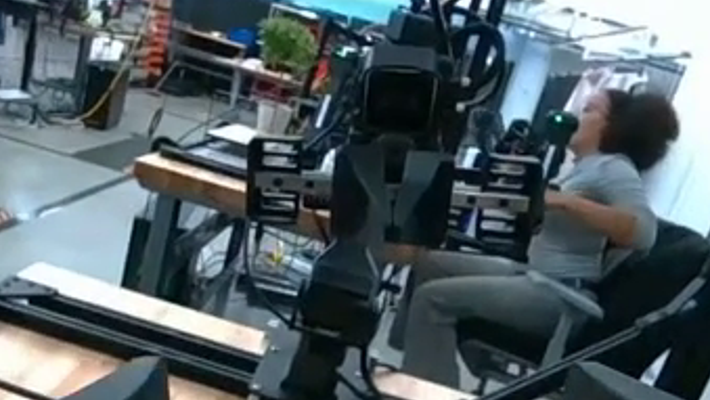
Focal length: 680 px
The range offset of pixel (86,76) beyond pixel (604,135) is 3.20 m.
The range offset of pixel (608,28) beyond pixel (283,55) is 2.41 m.
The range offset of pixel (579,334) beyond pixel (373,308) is 1.40 m.
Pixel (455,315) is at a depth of 2.04 m.
